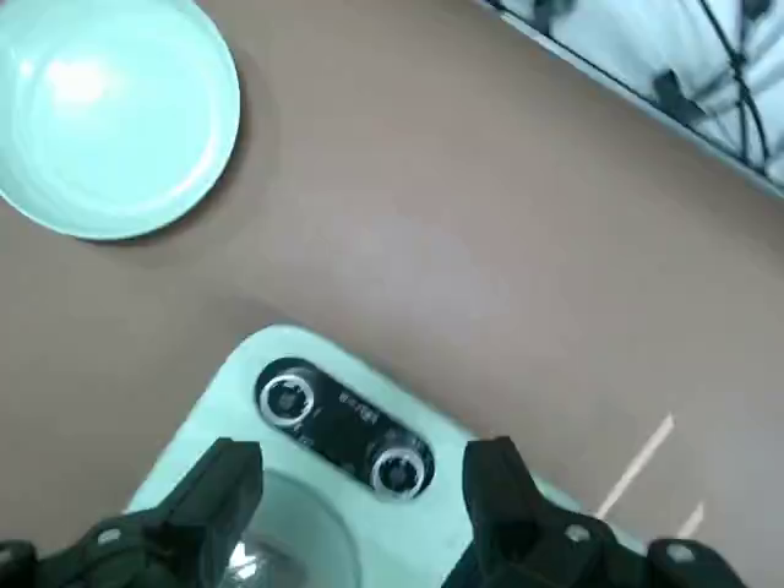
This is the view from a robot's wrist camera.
Planning a pinch grasp on the knob at pixel [287, 398]: how wide is it?
Answer: Around 3.3 cm
From this vantage point, how far off is the knob at pixel [287, 398]?
Answer: Around 29.7 cm
